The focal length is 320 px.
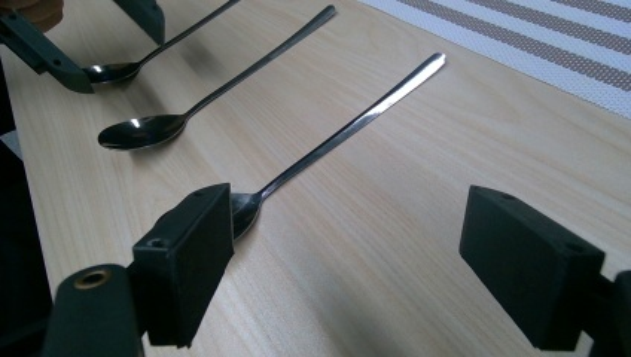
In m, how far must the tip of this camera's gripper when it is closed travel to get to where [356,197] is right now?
0.047

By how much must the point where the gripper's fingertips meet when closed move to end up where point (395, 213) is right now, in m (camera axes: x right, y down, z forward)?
(0.028, 0.010, 0.036)

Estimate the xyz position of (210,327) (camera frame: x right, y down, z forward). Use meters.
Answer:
(-0.046, 0.065, 0.141)

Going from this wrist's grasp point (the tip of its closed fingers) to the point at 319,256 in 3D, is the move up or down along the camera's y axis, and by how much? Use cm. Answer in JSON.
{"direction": "down", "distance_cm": 2.9}

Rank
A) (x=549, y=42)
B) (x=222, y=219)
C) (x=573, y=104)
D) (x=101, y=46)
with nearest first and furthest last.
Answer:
(x=222, y=219) < (x=573, y=104) < (x=549, y=42) < (x=101, y=46)

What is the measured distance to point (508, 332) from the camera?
4.52 inches

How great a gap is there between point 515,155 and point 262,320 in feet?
0.446

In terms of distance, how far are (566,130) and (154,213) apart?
214 mm

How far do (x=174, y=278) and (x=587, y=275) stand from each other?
78mm

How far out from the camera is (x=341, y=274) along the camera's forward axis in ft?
0.458

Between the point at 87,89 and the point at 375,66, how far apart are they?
164mm

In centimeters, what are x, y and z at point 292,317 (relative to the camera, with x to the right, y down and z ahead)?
(-0.9, 5.8, 13.5)

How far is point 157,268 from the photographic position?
0.061 metres

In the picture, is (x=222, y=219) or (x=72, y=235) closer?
(x=222, y=219)

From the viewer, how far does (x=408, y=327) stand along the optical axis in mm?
123

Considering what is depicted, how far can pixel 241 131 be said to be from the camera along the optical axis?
7.85 inches

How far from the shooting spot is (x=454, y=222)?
14.0 cm

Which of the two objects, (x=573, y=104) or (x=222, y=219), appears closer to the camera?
(x=222, y=219)

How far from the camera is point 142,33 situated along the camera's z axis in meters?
0.294

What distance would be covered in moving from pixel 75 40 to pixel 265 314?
34.2 cm

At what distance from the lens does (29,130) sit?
25.4cm

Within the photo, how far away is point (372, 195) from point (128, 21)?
0.307 m

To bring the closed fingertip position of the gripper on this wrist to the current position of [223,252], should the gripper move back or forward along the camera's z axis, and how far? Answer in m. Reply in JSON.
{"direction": "back", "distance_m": 0.028}

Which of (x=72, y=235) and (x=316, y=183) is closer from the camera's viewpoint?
(x=316, y=183)

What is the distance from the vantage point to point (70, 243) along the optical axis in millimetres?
184

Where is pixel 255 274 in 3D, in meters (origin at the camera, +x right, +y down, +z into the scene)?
(-0.027, 0.044, 0.149)

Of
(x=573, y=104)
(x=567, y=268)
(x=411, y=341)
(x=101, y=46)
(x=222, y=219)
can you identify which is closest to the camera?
(x=567, y=268)
